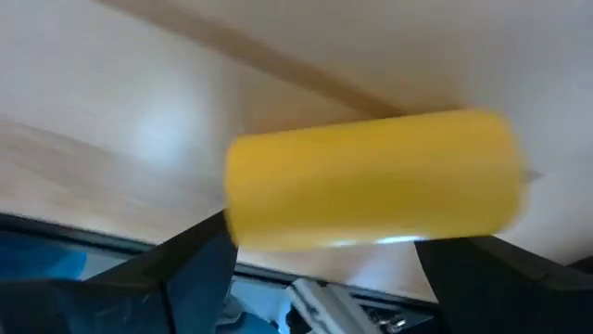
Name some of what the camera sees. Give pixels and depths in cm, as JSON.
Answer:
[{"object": "yellow block", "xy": [372, 181], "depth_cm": 7.0}]

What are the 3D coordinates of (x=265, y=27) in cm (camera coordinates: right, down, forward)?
(-0.8, -3.2, 6.7)

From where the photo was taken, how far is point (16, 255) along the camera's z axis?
124 millimetres

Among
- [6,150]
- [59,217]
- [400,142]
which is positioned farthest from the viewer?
[59,217]

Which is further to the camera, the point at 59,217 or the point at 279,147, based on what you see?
the point at 59,217

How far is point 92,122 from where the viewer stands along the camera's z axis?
85 millimetres

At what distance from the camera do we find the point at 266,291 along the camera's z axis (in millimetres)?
167

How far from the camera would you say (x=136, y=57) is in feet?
0.233

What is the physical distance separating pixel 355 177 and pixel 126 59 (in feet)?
0.201

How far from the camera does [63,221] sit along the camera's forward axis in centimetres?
12.0

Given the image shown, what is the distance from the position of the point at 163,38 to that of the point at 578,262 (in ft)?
0.661

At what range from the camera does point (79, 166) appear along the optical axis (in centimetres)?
9.8

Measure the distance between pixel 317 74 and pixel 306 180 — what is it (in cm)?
2.7

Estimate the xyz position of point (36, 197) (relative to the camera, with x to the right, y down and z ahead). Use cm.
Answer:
(-9.6, 1.0, 10.9)

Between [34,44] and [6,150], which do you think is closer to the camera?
[34,44]

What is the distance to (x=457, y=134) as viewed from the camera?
70 mm

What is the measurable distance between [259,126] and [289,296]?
11.5 cm

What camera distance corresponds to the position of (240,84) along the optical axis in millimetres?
77
